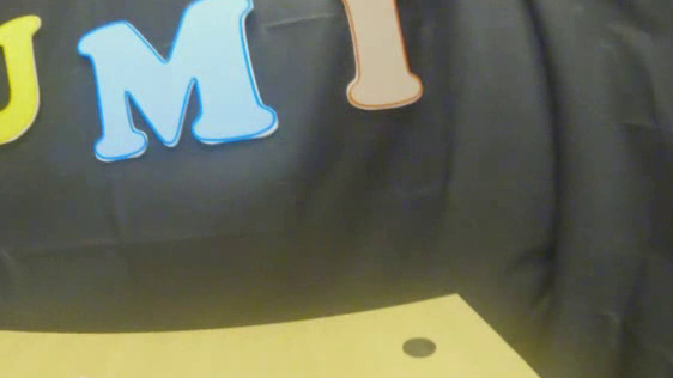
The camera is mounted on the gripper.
Operator: Pick the farther one: the spot at pixel [490, 269] or the spot at pixel [103, 267].
Robot: The farther one is the spot at pixel [490, 269].
Operator: Pick the farther one: the spot at pixel [255, 274] or the spot at pixel [56, 370].
Robot: The farther one is the spot at pixel [255, 274].
Operator: For this image, determine the depth of the spot at pixel [5, 140]. (Unit: meters)
Robot: The camera is 0.55 metres from the spot at pixel [5, 140].
